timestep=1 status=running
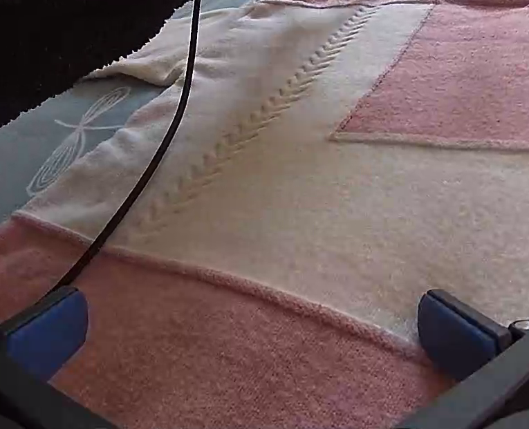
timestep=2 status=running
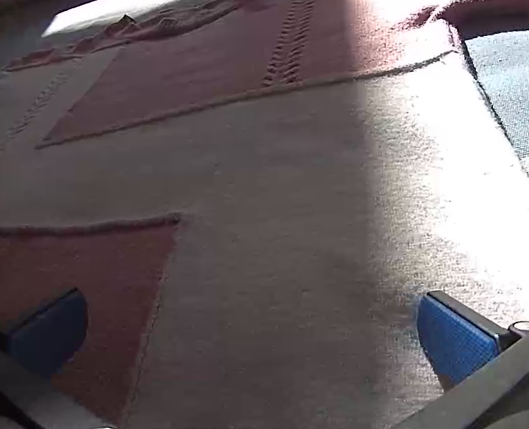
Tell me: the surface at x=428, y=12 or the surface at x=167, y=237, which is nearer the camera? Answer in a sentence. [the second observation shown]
The nearer one is the surface at x=167, y=237.
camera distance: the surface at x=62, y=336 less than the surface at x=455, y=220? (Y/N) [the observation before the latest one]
Y
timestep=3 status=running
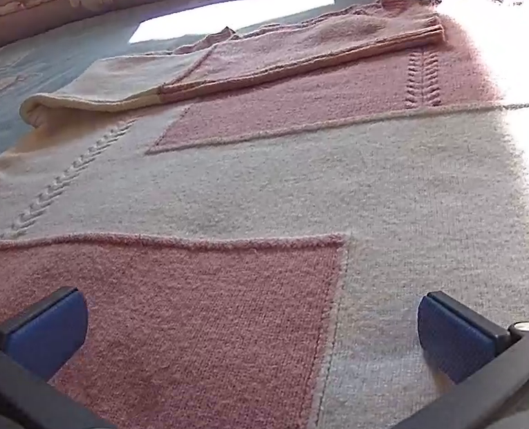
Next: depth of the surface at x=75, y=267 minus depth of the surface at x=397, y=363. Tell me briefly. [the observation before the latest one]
Roughly 73 millimetres farther from the camera.
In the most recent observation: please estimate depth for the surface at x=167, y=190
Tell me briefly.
Roughly 276 millimetres from the viewpoint.
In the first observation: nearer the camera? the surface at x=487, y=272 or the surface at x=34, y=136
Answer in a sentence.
It looks like the surface at x=487, y=272 is nearer.
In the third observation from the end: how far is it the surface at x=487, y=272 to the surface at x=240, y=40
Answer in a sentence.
I'd say 304 millimetres.
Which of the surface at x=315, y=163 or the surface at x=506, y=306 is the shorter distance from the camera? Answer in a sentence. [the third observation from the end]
The surface at x=506, y=306 is closer.
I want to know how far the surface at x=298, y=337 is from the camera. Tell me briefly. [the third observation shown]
Somewhere near 170 millimetres.
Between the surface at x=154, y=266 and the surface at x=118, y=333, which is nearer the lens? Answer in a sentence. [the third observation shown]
The surface at x=118, y=333 is nearer.
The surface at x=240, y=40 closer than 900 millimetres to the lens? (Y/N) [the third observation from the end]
Y
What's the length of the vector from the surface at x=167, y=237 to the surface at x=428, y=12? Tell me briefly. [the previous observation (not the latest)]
~245 millimetres
